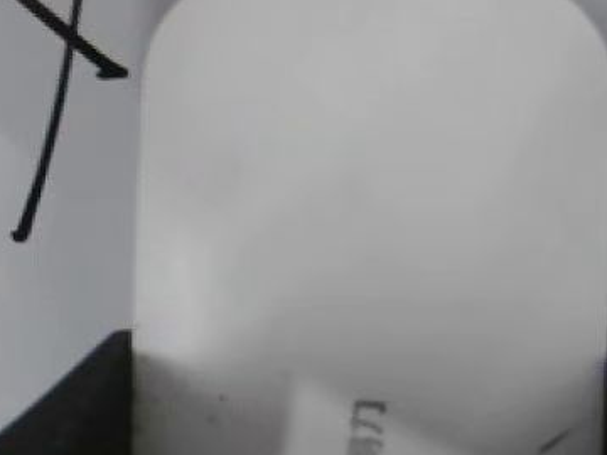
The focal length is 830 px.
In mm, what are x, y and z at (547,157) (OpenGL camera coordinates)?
(32, 9, -106)

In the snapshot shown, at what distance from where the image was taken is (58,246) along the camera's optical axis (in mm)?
160

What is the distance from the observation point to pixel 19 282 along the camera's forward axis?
0.16m

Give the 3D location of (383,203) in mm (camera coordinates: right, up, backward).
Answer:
(10, 3, -107)

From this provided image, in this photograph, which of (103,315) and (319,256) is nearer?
(319,256)

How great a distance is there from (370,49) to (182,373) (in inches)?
1.93

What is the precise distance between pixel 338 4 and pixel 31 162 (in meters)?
0.07

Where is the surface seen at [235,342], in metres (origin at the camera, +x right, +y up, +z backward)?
(-0.009, -0.015, -0.109)

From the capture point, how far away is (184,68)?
0.11m

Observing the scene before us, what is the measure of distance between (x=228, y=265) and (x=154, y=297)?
0.01m

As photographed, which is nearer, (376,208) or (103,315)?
(376,208)

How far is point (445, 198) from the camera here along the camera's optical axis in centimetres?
10.7

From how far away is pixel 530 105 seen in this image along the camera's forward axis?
4.19 inches

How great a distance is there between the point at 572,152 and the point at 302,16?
0.131 feet

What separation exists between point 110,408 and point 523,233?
56mm

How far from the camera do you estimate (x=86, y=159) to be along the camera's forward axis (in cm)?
15.4

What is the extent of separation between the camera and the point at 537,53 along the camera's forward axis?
107mm

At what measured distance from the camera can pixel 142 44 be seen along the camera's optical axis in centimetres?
14.6

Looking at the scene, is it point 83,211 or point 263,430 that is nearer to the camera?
point 263,430

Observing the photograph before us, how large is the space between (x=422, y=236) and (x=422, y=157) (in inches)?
0.41

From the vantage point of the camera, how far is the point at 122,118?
15.0 centimetres
